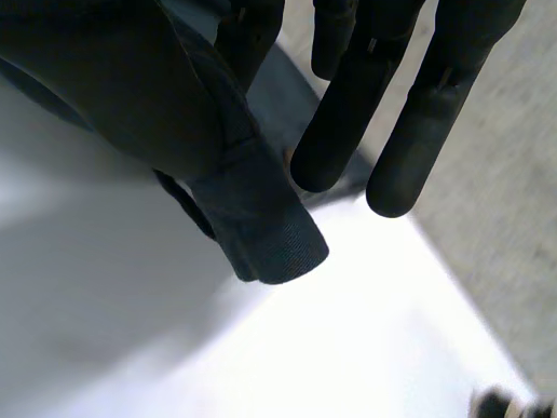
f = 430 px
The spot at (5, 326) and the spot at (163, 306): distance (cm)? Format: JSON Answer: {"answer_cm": 6.7}
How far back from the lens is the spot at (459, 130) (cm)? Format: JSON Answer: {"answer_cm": 55.3}
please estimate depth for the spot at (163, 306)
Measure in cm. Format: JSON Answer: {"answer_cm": 19.4}
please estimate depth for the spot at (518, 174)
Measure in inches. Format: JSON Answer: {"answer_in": 21.0}
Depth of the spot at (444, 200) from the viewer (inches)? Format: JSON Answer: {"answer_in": 22.8}
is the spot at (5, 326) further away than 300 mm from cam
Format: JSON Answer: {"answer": false}
